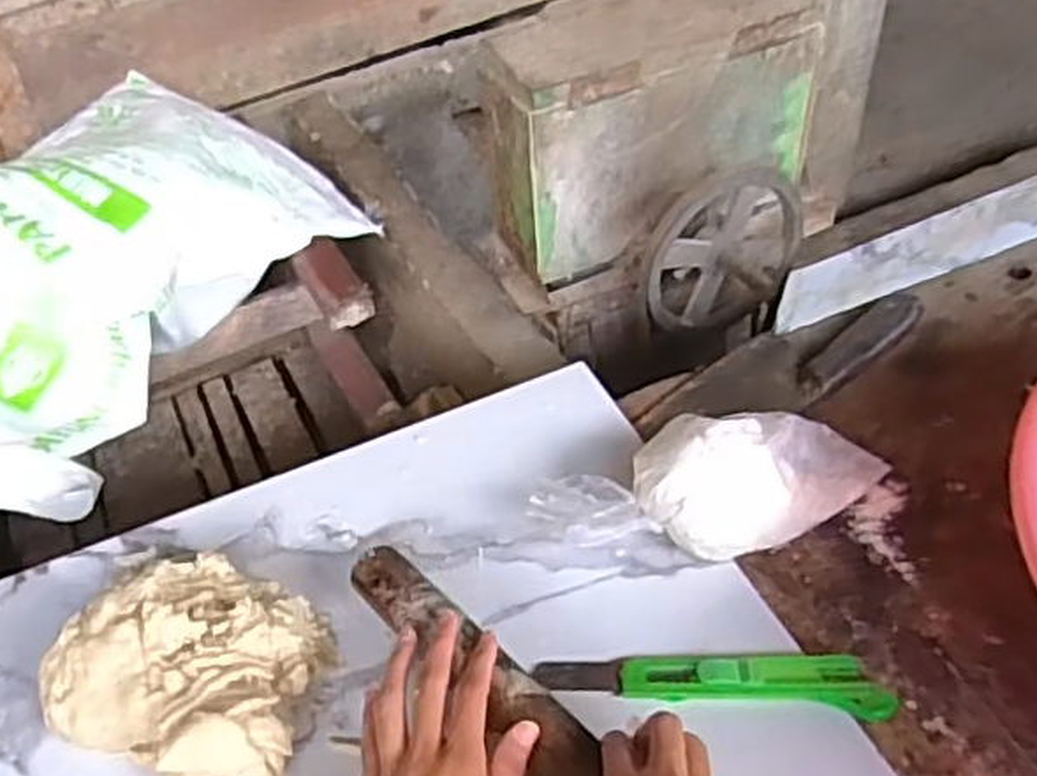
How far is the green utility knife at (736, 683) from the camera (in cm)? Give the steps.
Edge pixels: (535, 664), (901, 704)
Real size across the line of sight ≈ 20.5 cm
Size in the image = √((901 − 535)² + (704 − 664)²) = 368 px
Focal length ≈ 990 px
Distance = focal length × real size ÷ size in the image = 990 × 20.5 ÷ 368 = 55.1 cm
